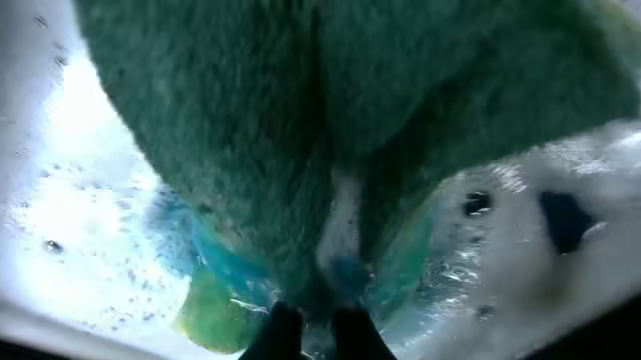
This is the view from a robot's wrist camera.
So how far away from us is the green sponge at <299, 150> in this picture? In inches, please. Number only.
2.9
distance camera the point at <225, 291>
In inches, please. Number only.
3.7
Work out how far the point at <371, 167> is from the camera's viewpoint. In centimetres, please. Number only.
7.6
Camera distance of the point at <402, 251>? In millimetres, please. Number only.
85
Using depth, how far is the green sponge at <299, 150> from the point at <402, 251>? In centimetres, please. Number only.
3.8
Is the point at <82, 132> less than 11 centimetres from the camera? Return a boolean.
True
